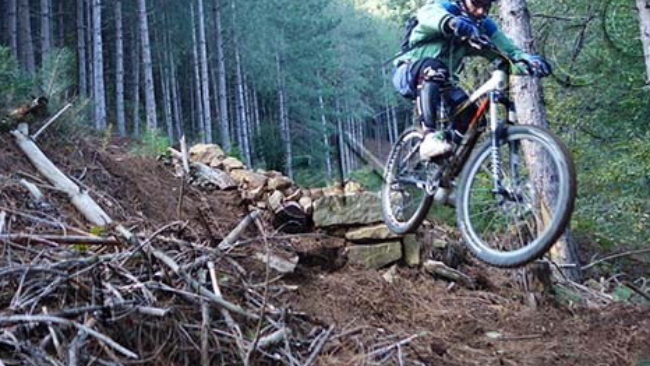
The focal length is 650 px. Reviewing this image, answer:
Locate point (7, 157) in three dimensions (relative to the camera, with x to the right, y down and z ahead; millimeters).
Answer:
(-2862, -238, 6046)

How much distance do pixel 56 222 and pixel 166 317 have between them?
119cm

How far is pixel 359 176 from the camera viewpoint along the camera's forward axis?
11.1 m

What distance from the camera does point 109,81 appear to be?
1027 inches

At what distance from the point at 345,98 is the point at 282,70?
27.4 feet

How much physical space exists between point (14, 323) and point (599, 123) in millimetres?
13588

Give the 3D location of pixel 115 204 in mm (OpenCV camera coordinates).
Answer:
(-1940, 197, 6154)

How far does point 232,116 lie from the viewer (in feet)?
95.6

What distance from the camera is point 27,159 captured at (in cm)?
619

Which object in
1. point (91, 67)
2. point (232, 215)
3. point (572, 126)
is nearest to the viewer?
point (232, 215)

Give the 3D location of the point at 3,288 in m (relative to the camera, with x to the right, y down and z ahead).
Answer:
(-1.68, 0.55, 3.53)

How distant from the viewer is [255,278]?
17.2ft

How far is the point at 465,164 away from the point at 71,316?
2344 millimetres

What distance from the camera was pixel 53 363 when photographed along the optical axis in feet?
10.1

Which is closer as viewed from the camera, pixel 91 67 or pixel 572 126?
pixel 572 126

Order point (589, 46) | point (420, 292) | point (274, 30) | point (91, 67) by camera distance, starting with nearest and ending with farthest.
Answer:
point (420, 292), point (589, 46), point (91, 67), point (274, 30)

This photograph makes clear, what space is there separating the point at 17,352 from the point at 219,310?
108 centimetres

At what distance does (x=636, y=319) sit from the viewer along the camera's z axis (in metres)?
5.30

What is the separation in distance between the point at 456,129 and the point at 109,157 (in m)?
4.65

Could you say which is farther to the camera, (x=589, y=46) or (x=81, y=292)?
(x=589, y=46)

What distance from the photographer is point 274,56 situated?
2695 cm

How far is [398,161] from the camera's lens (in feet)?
16.9
